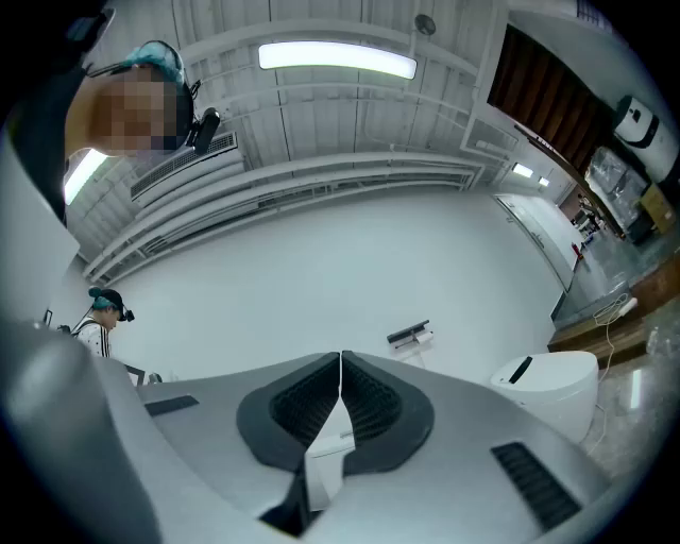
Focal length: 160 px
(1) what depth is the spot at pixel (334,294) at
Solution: The camera is 1.16 m from the spot at pixel (334,294).
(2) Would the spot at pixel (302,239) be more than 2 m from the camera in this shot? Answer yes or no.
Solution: no
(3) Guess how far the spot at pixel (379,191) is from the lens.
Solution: Approximately 1.87 m.
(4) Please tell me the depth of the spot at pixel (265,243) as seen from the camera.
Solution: 1.44 m or so.
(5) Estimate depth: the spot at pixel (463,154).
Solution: 1.87 m from the camera.
